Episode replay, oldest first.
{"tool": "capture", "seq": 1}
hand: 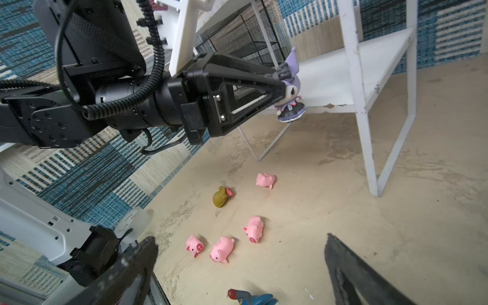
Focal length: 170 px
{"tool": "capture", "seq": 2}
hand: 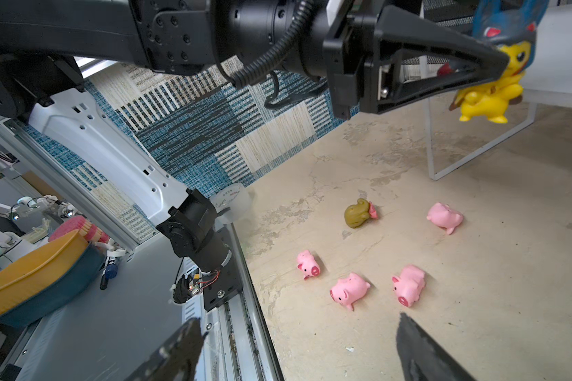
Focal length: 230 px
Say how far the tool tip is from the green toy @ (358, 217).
30.0cm

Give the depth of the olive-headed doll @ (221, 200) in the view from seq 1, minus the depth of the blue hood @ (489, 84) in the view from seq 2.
27.5cm

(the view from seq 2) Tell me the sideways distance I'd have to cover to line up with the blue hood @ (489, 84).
right 12.7cm

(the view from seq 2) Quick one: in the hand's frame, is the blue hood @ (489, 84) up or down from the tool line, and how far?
up 8.4cm

